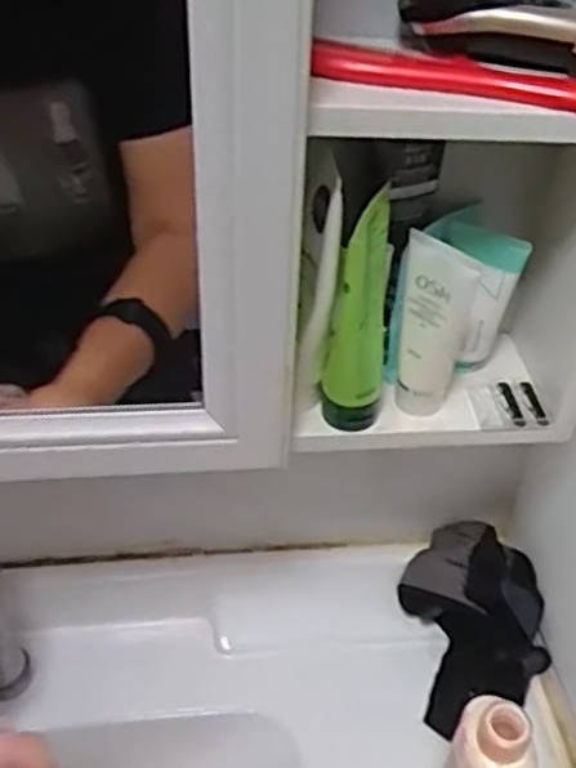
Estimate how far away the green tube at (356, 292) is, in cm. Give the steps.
Endpoints: (379, 189), (363, 430)
Physical size ≈ 14.5 cm
Size in the image = sqrt((379 - 363)^2 + (430 - 189)^2) = 242 px
Focal length ≈ 820 px
Distance from the camera = focal length * physical size / size in the image = 820 * 14.5 / 242 = 49.1 cm
